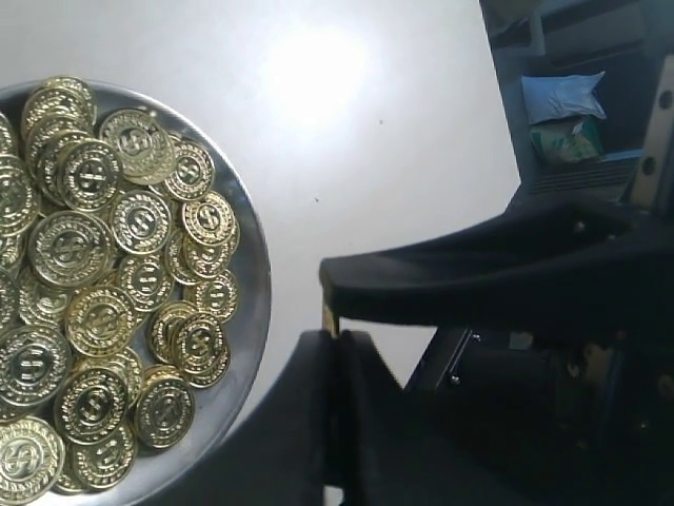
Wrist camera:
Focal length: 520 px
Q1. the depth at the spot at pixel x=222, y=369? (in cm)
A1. 30.3cm or so.

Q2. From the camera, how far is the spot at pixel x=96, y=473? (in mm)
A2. It's about 238mm away.

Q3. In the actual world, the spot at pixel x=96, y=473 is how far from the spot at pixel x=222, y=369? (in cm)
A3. About 8.3cm, straight-line.

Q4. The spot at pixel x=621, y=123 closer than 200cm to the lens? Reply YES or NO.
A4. NO

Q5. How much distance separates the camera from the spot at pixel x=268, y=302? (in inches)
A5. I'd estimate 13.0in.

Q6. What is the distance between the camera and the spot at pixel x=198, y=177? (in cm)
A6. I'd say 29.5cm.

